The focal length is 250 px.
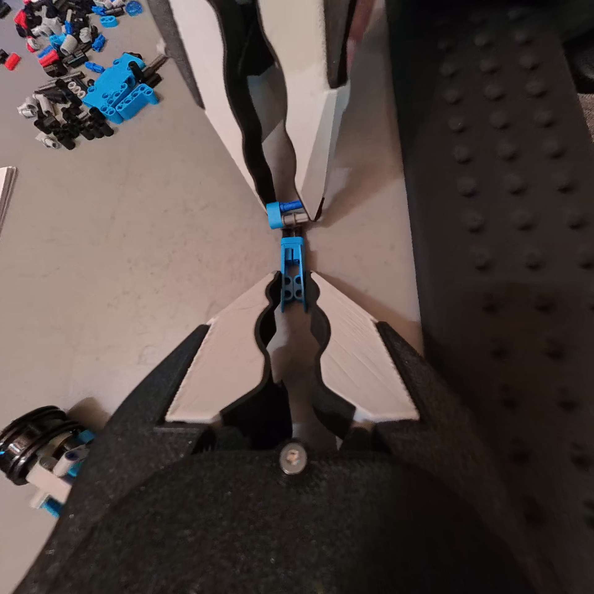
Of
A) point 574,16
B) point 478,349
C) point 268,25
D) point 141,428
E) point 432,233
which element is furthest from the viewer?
point 574,16

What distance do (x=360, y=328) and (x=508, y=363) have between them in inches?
3.17

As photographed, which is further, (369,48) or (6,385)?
(369,48)

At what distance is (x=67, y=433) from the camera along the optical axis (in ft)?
0.431

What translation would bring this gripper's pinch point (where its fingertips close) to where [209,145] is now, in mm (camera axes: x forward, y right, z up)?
(36, -66, 100)

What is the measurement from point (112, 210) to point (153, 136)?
0.222ft

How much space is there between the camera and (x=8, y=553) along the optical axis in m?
0.134

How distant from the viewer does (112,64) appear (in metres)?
0.220

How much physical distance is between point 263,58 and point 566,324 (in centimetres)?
20.1

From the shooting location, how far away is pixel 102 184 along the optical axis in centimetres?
19.0

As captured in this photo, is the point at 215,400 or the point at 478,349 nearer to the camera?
the point at 215,400

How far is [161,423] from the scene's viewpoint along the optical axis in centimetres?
6.2

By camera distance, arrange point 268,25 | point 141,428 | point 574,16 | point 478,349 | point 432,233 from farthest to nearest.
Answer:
point 574,16 > point 432,233 > point 478,349 > point 268,25 > point 141,428

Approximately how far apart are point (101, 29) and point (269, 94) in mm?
201

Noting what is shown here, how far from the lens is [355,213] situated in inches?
6.44

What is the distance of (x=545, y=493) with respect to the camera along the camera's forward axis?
0.102 meters

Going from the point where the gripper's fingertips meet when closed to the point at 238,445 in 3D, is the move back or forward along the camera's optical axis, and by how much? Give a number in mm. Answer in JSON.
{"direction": "back", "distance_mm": 96}

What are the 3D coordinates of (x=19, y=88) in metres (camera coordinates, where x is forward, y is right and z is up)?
(0.225, -0.251, 0.189)

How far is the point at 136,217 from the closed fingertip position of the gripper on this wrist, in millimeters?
126

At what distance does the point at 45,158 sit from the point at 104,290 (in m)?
0.135

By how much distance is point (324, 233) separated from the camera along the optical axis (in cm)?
16.3

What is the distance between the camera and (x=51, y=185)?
19.4 cm

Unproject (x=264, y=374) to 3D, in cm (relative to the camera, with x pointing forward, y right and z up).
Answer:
(7.4, -1.0, -2.3)

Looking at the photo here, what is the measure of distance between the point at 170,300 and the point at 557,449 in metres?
0.210

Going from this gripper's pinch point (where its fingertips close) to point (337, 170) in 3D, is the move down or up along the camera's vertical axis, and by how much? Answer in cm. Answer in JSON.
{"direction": "up", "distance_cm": 7.3}

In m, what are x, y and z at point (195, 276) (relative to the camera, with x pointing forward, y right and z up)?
(0.164, -0.067, 0.013)

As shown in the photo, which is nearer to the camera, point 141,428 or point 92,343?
point 141,428
